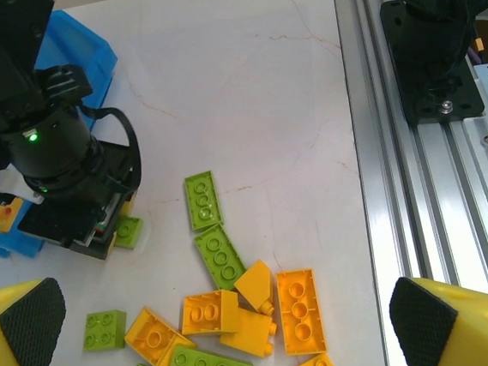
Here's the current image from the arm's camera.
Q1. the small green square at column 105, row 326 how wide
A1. 0.036 m or so.

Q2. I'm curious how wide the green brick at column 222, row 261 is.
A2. It measures about 0.030 m.

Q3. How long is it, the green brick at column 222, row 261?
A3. close to 0.059 m

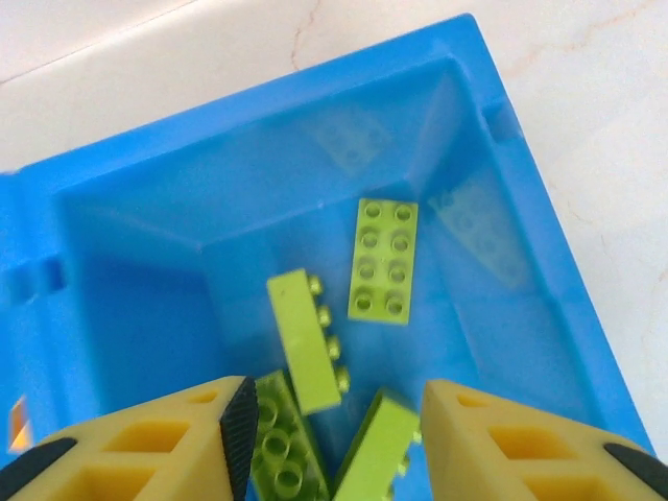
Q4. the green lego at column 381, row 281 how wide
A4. 0.031 m or so.

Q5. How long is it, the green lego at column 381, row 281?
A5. close to 0.064 m

